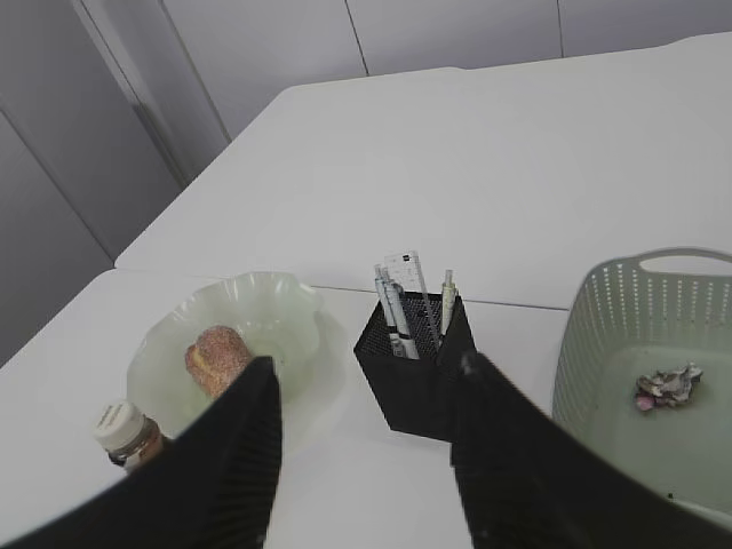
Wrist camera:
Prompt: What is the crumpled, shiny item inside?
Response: The greenish-grey basket.

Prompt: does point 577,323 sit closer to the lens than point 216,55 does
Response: yes

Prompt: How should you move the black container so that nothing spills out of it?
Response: Keep it upright and move slowly.

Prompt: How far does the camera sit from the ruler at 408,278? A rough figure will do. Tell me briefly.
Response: Looks like 48 cm.

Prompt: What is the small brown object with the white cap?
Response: It is a small bottle.

